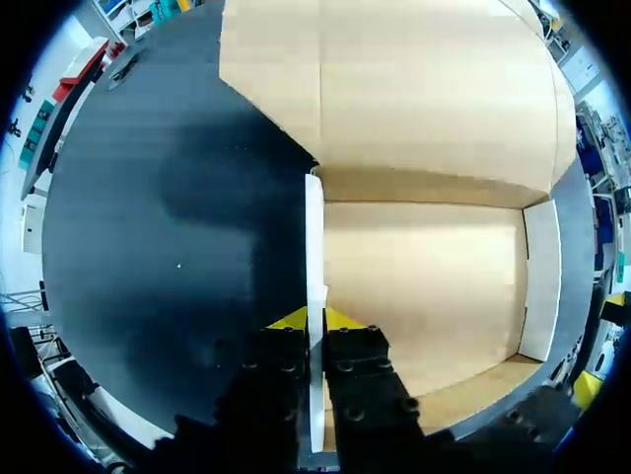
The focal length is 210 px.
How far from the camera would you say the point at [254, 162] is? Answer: Estimated at 11.9 centimeters.
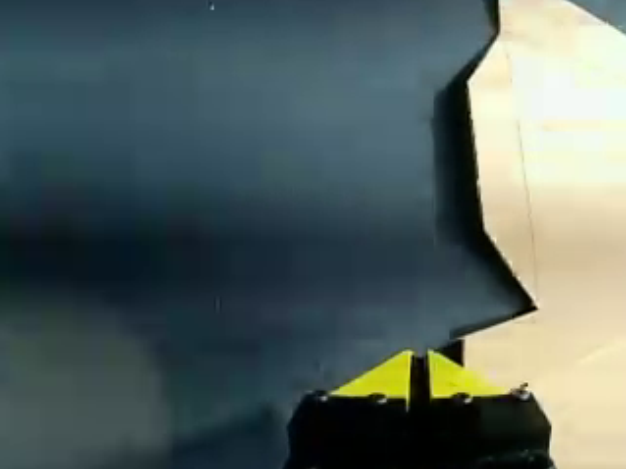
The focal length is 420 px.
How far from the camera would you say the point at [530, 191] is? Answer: Estimated at 17.2 centimeters.
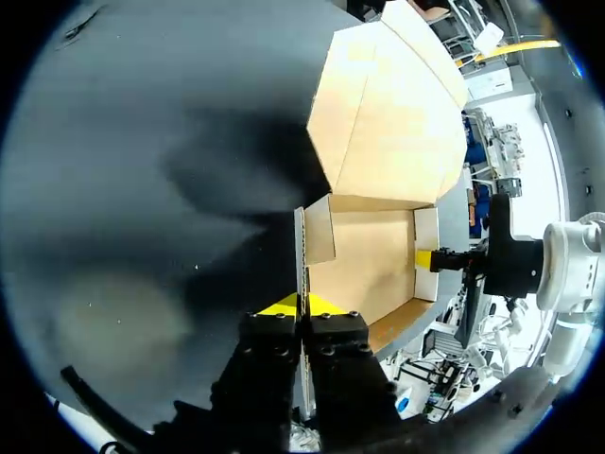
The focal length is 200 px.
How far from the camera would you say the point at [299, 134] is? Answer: Estimated at 16.5 centimeters.
